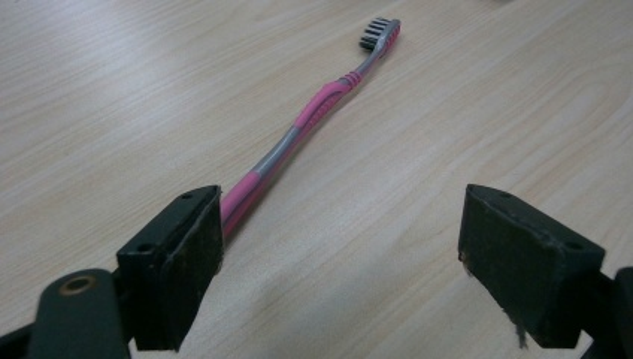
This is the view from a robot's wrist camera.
camera range to the spot at 224,87 (inches): 7.4
nearer item, the spot at 223,171 vs the spot at 275,293: spot at 275,293
the spot at 217,172-the spot at 397,299 closer to camera: spot at 397,299
